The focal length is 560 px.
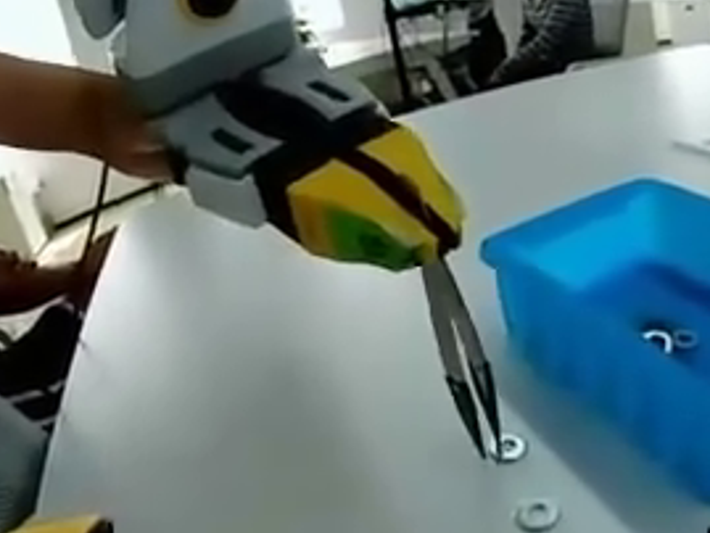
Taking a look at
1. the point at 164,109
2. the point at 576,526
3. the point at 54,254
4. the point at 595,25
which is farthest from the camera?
the point at 54,254

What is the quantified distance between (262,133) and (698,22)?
3.288 meters

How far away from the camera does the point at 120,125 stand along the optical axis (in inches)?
9.89

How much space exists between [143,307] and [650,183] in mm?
392

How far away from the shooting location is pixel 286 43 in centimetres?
23.0

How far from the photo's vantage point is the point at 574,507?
0.176 metres

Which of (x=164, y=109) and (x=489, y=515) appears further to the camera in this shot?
(x=164, y=109)

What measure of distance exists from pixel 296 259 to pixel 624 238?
10.09 inches

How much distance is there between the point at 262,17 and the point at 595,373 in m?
0.201

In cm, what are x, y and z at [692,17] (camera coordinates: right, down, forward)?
(188.1, -145.6, 252.7)

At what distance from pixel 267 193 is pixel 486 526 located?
0.140m

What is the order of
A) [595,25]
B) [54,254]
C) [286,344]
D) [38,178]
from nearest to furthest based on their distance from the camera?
1. [286,344]
2. [595,25]
3. [54,254]
4. [38,178]

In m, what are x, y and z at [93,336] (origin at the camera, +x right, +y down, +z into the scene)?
(-0.219, 0.056, 0.427)

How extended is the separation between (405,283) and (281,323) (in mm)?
85

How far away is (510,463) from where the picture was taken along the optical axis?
206 millimetres

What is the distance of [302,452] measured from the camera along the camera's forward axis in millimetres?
246

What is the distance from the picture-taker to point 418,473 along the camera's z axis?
0.216 metres

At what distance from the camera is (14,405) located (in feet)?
2.350

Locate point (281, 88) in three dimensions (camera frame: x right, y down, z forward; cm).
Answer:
(-3.1, -7.2, 21.8)

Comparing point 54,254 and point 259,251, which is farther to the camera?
point 54,254

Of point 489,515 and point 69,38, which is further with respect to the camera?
point 69,38

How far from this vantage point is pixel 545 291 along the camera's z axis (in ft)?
0.735

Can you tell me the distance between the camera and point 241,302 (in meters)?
0.406
